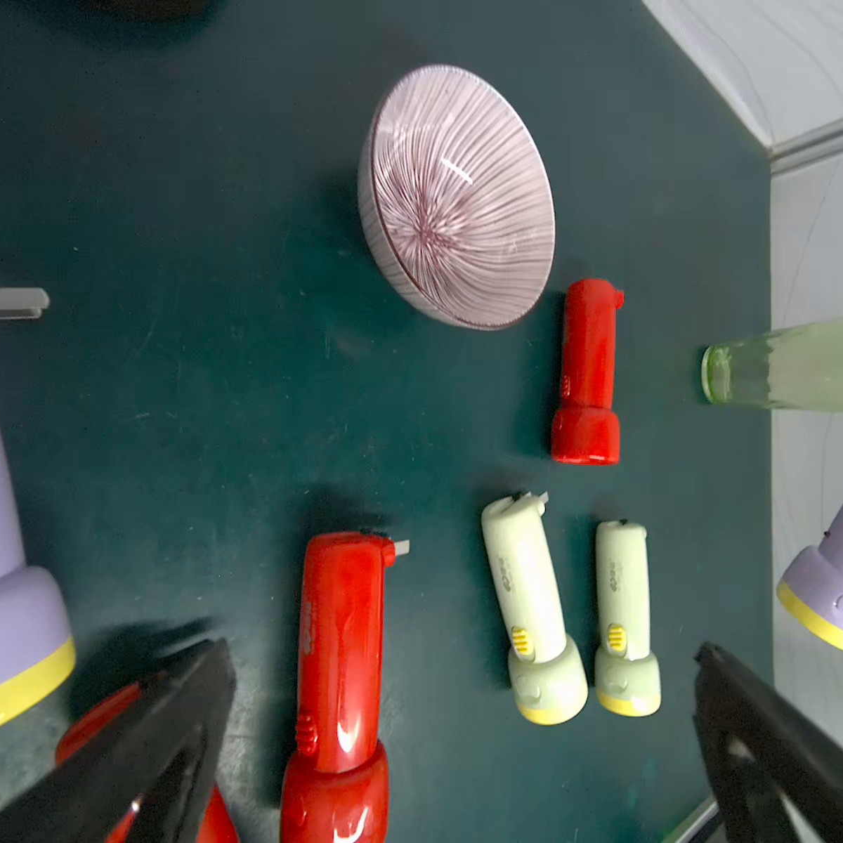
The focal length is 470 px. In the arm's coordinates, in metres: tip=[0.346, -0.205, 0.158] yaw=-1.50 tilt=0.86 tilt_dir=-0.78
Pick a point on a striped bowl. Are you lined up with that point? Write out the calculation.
Striped bowl: pixel (455, 191)
Going straight down, the gripper lands at: (244, 548)
Offset right in the image ≈ 0.098 m
Offset up in the image ≈ 0.170 m
Image right, in the arm's axes = (cos(yaw), sin(yaw)) = (cos(-1.50), sin(-1.50)) = (0.071, -0.997)
Image up, in the arm's axes = (-sin(yaw), cos(yaw)) = (0.997, 0.071)
Move = offset right × image right + offset up × image up = 0.098 × (0.071, -0.997) + 0.170 × (0.997, 0.071) = (0.176, -0.086) m
Target = tip + move = (0.346, -0.205) + (0.176, -0.086) = (0.522, -0.291) m
Distance to move = √(0.176² + (-0.086)²) = 0.196 m
Lined up (within 0.02 m)? 0.196 ≥ 0.02, so no
